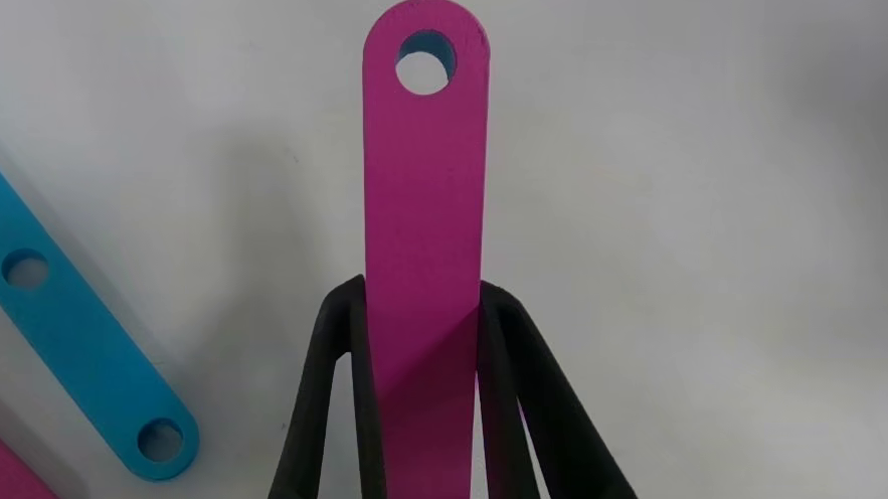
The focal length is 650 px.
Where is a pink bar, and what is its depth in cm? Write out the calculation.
Pixel: (424, 203)
Opposite edges: (366, 305), (478, 309)
Apparent size = √((478 - 366)² + (309 - 305)²) = 112 px
Real size ≈ 2.0 cm
Depth = focal length · real size / apparent size = 650 · 2.0 / 112 = 11.6 cm
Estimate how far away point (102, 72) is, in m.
0.18
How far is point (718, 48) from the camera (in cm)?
24.9
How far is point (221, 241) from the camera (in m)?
0.17
